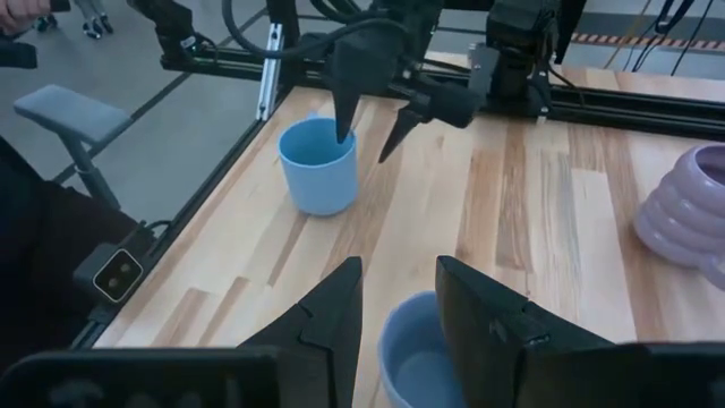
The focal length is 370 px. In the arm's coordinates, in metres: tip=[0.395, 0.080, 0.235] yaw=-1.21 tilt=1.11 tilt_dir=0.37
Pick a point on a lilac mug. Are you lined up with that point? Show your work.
Lilac mug: pixel (681, 214)
Going straight down, the gripper lands: below the image
Gap right in the image ≈ 0.294 m
Gap up in the image ≈ 0.176 m
Image right, in the arm's axes = (cos(yaw), sin(yaw)) = (cos(-1.21), sin(-1.21)) = (0.353, -0.936)
Image up, in the arm's axes = (-sin(yaw), cos(yaw)) = (0.936, 0.353)
Move = gap right × image right + gap up × image up = 0.294 × (0.353, -0.936) + 0.176 × (0.936, 0.353) = (0.269, -0.213) m
Target = tip + move = (0.395, 0.080) + (0.269, -0.213) = (0.664, -0.133) m
Length of the move = √(0.269² + (-0.213)²) = 0.343 m
Lined up (within 0.02 m)? 0.343 ≥ 0.02, so no
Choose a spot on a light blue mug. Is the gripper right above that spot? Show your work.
Light blue mug: pixel (318, 175)
Going straight down, the gripper lands: below the image
Gap right in the image ≈ -0.060 m
Gap up in the image ≈ 0.228 m
Image right, in the arm's axes = (cos(yaw), sin(yaw)) = (cos(-1.21), sin(-1.21)) = (0.353, -0.936)
Image up, in the arm's axes = (-sin(yaw), cos(yaw)) = (0.936, 0.353)
Move = gap right × image right + gap up × image up = -0.060 × (0.353, -0.936) + 0.228 × (0.936, 0.353) = (0.192, 0.137) m
Target = tip + move = (0.395, 0.080) + (0.192, 0.137) = (0.587, 0.217) m
Length of the move = √(0.192² + 0.137²) = 0.236 m
Lined up (within 0.02 m)? 0.236 ≥ 0.02, so no
